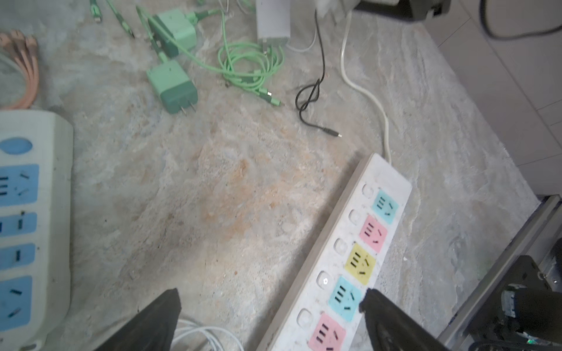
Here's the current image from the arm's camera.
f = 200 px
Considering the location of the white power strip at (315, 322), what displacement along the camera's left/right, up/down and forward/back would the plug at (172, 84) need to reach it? right by 164 mm, down by 248 mm, back by 26 mm
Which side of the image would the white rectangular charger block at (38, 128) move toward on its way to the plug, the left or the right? right
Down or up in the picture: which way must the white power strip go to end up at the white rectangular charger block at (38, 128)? up
